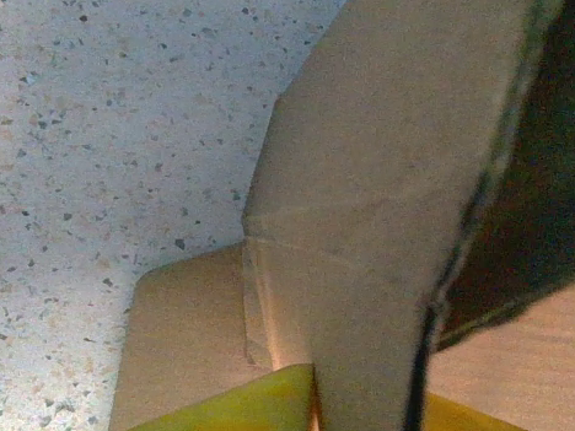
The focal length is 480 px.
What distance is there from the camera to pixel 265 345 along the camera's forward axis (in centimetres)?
17.8

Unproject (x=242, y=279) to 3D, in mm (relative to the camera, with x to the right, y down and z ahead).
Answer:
(-17, 24, 182)

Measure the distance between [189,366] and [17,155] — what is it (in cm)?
9.4

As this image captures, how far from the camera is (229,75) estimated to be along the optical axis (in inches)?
7.20

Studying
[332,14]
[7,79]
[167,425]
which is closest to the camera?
[167,425]

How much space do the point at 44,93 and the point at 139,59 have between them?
34mm

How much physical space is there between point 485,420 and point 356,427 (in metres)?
0.02

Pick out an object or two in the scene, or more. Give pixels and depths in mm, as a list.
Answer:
- speckled table (78,108): 171 mm

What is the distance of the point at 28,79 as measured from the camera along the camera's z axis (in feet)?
0.55

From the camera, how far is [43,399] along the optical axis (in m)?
0.17

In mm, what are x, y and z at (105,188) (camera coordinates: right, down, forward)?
(-64, -9, 173)

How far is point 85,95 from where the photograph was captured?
0.564ft

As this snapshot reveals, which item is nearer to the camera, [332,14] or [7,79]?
[7,79]

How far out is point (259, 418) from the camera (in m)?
0.07

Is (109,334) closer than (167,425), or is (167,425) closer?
(167,425)

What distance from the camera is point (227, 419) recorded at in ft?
0.23

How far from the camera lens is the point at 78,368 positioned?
0.556 ft

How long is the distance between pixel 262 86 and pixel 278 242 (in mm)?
77
